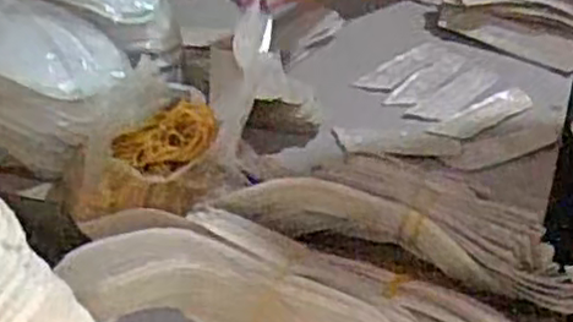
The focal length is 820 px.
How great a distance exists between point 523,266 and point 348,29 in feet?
1.17

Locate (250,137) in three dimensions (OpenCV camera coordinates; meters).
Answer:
(-0.025, -0.017, 0.615)

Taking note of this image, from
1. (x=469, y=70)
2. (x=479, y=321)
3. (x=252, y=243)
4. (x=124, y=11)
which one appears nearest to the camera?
(x=479, y=321)

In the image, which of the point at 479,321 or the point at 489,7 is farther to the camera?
the point at 489,7

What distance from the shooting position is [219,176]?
0.54m

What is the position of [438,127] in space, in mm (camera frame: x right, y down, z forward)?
(119, -26, 634)

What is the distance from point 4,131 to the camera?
594 mm

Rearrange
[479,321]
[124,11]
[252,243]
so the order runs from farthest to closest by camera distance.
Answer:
[124,11]
[252,243]
[479,321]

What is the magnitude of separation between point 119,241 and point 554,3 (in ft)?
1.50

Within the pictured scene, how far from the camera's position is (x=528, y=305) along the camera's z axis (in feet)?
1.56

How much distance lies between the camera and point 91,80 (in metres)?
0.58

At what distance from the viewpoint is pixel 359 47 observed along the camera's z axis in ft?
2.52

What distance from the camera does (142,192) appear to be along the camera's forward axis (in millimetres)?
523

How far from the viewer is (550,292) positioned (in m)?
0.47

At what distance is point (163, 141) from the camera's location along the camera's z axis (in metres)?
0.56

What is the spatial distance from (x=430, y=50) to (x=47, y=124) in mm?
323

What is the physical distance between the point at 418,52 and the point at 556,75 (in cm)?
12.2

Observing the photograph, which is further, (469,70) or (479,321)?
(469,70)

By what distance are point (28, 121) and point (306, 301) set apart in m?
0.25

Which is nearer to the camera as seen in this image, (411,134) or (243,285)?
(243,285)

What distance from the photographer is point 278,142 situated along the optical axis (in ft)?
2.04

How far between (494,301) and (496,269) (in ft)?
0.07

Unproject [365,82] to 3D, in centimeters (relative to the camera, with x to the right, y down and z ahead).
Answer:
(6.7, -6.6, 69.4)
